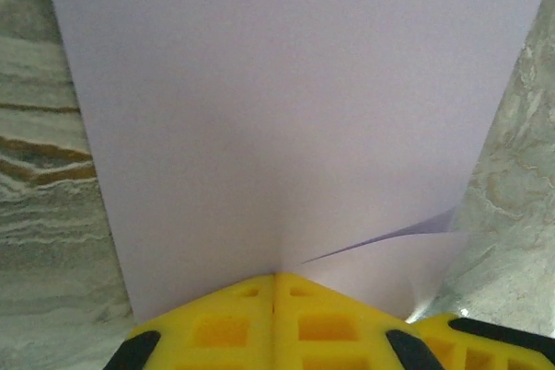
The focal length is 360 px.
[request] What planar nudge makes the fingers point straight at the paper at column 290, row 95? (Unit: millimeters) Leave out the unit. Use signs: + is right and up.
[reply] 4, 52
